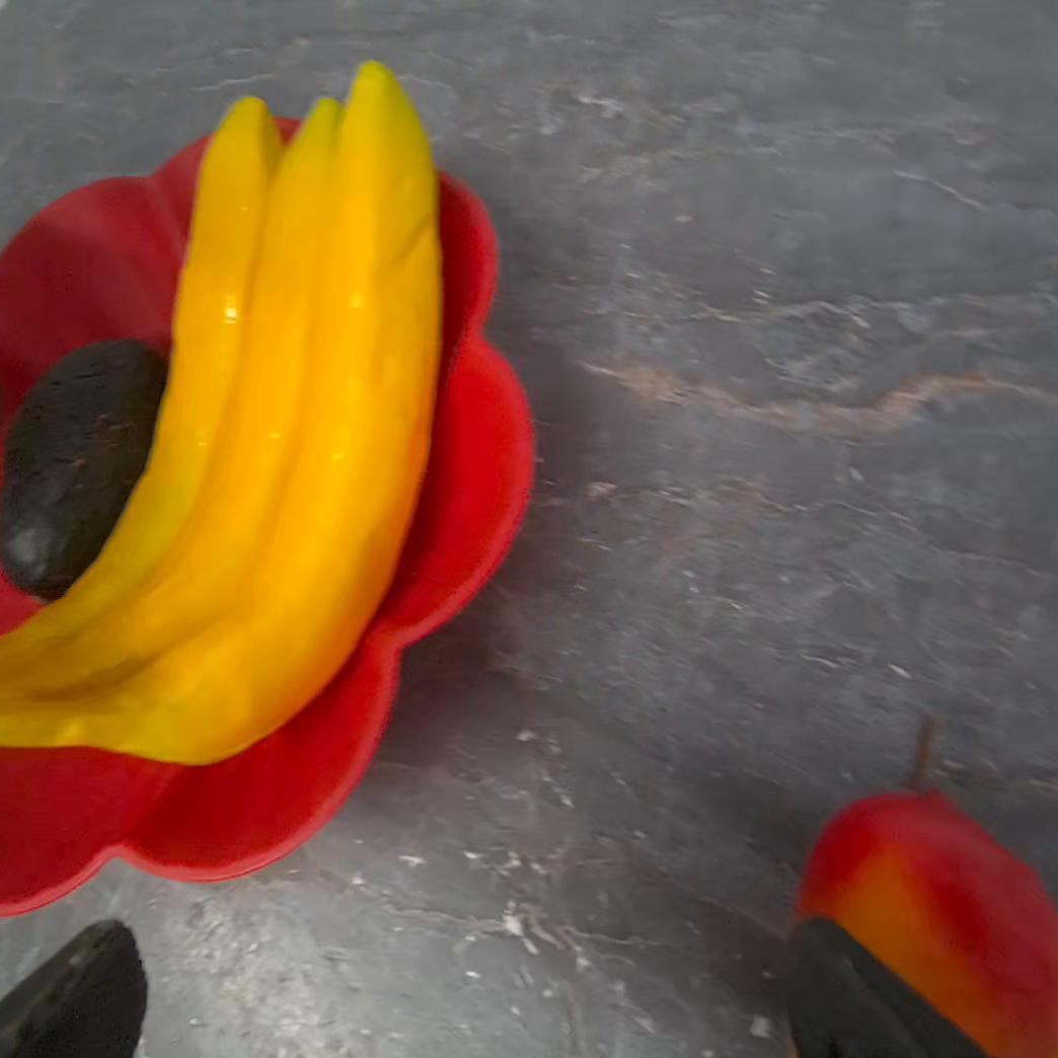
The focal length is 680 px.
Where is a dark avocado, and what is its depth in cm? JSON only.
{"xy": [83, 424], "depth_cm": 23.6}
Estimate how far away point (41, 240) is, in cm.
27.2
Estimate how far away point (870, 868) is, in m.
0.141
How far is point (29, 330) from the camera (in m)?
0.274
